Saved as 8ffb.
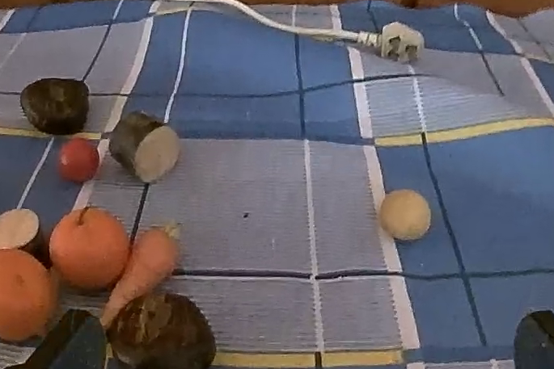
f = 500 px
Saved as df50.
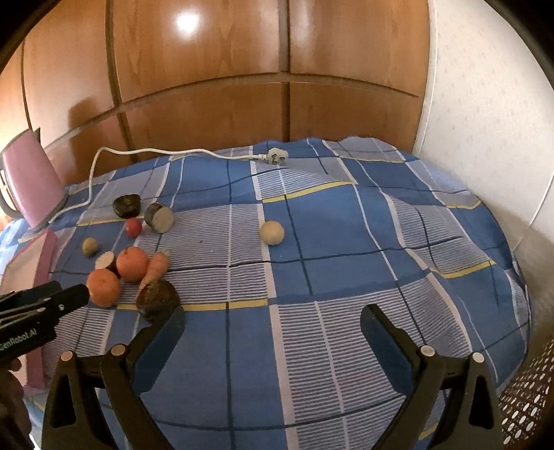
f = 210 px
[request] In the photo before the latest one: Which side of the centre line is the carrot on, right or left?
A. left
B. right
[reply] A
